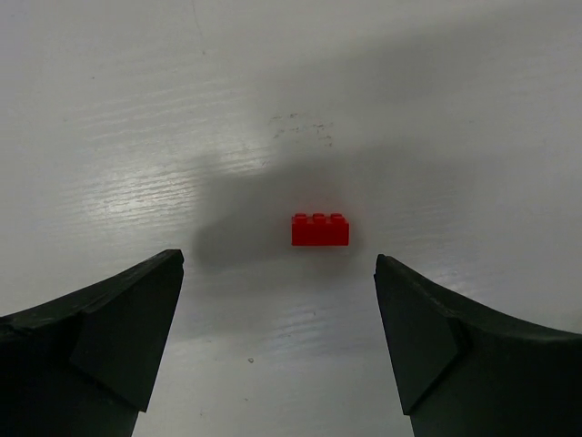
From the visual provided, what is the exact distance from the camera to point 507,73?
0.150 m

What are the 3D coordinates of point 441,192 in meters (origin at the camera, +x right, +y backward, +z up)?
(0.068, -0.160, 0.013)

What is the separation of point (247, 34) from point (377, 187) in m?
0.085

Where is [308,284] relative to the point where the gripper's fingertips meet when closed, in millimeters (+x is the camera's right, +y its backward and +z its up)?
(14, -19, -13)

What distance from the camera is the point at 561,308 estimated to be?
171 millimetres

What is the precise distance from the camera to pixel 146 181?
15.9cm

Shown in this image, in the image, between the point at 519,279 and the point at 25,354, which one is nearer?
the point at 25,354

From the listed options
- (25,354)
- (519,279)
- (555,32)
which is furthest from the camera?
(519,279)

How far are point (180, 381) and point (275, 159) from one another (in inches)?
4.75

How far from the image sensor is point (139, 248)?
16.5 centimetres

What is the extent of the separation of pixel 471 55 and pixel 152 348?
16.9 cm

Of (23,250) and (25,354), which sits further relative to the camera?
(23,250)

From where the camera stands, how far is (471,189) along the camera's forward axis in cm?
16.0

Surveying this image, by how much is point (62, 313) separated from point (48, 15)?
0.132m

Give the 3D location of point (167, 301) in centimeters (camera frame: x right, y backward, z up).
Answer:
(-4.7, -13.5, -3.0)

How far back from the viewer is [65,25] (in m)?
0.146

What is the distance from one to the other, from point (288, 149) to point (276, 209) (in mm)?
27

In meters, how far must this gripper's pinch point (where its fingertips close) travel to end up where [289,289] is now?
0.026

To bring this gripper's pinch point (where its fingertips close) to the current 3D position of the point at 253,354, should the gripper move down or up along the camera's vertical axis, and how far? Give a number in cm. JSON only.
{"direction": "down", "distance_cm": 4.9}

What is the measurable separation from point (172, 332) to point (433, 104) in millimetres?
160

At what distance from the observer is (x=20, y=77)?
15.0 centimetres

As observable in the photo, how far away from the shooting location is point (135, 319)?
10.7cm

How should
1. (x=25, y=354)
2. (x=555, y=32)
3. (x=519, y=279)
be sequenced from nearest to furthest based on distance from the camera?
1. (x=25, y=354)
2. (x=555, y=32)
3. (x=519, y=279)

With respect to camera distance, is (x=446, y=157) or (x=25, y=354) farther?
(x=446, y=157)

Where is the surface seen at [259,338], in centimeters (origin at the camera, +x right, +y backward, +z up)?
(-1.5, -17.4, -5.7)

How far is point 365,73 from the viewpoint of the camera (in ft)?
0.492

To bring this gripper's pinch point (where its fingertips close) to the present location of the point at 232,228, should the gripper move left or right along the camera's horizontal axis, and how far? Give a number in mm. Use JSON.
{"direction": "left", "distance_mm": 21}
